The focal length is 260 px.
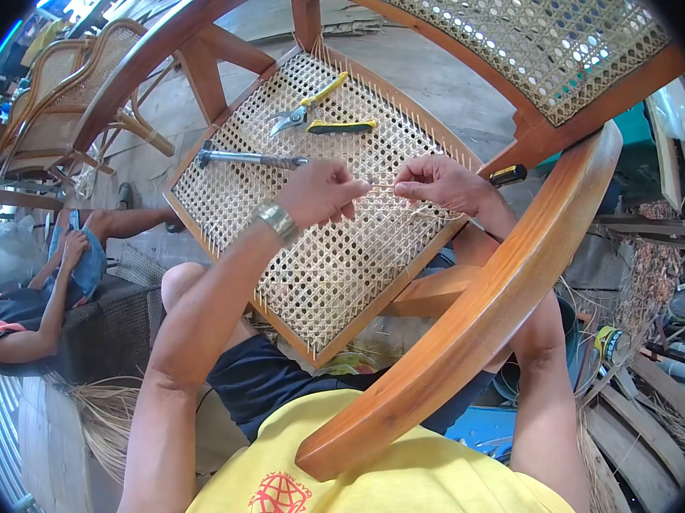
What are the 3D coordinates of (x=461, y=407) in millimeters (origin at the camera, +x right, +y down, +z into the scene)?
(216, 270, 382)

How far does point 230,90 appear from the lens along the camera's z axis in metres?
0.890

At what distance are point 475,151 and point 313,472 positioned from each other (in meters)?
1.036

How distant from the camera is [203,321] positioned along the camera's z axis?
0.244 meters

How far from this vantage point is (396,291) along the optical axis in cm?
42.4

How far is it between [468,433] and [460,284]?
1.922 ft

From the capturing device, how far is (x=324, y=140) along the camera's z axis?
43.2 cm

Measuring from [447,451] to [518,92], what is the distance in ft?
1.361

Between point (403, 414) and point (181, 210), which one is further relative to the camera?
point (181, 210)

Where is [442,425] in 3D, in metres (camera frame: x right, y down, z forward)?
(0.190, 0.315, 0.393)

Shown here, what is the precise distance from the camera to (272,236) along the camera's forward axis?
274 mm

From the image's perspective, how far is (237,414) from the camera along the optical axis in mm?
412

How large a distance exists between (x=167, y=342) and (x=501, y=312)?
306mm

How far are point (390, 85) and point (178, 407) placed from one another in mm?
584

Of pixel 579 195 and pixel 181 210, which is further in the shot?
pixel 181 210

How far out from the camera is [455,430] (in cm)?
54.0

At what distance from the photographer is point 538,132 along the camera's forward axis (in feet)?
0.760

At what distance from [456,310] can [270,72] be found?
0.541m

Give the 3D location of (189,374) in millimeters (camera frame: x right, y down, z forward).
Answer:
(-168, 127, 231)

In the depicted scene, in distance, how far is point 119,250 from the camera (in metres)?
0.972
